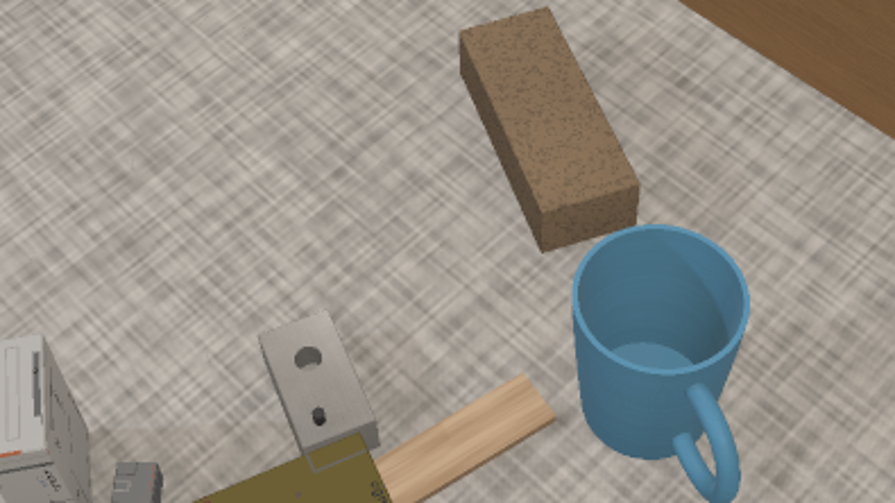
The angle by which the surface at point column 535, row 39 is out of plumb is 90°.
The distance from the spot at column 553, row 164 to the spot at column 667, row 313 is 9.7 cm.
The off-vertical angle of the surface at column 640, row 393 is 4°.
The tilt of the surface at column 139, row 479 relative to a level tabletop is 1°.
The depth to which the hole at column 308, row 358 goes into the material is 1.6 cm.
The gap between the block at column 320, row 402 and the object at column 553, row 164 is 11.4 cm.
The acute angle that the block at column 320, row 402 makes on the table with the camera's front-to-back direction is 20°.
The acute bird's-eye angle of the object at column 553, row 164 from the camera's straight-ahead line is 15°.
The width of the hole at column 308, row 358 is 1.3 cm.
